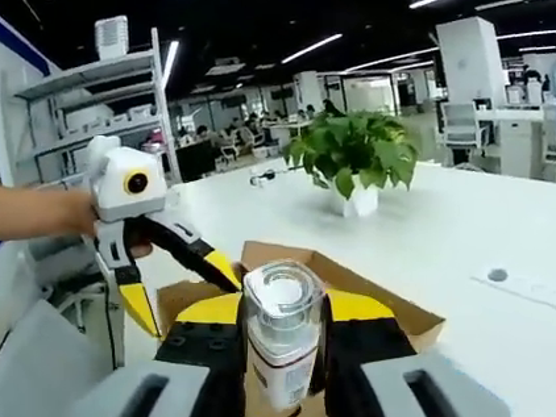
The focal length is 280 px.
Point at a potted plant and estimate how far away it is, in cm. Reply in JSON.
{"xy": [355, 151], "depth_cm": 66.8}
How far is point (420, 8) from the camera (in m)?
3.78
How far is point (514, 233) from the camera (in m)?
0.45
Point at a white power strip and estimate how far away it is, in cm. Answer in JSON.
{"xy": [501, 282], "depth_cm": 33.7}
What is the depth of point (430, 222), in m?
0.62
